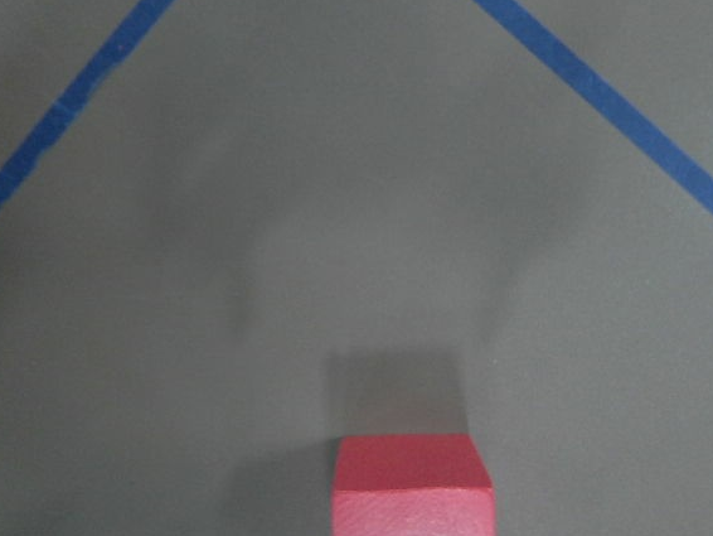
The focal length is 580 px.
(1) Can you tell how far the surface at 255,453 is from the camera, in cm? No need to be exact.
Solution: 23 cm
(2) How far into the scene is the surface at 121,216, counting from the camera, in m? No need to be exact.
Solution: 0.23 m
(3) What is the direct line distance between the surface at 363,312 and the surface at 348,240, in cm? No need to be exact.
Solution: 3 cm
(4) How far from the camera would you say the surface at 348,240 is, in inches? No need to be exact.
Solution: 9 in
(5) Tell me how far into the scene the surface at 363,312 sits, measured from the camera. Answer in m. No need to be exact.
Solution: 0.23 m
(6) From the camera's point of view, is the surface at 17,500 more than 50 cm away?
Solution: No
